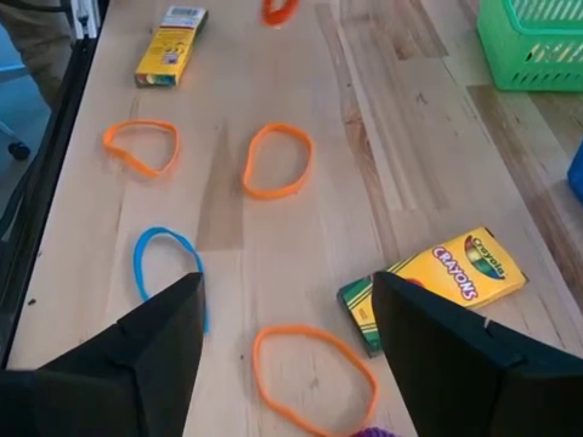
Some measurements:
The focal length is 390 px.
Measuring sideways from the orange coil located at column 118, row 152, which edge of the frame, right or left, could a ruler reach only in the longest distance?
Right.
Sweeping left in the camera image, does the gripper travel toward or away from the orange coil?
Toward.
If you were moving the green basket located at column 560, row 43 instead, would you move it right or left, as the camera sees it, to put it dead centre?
Left.
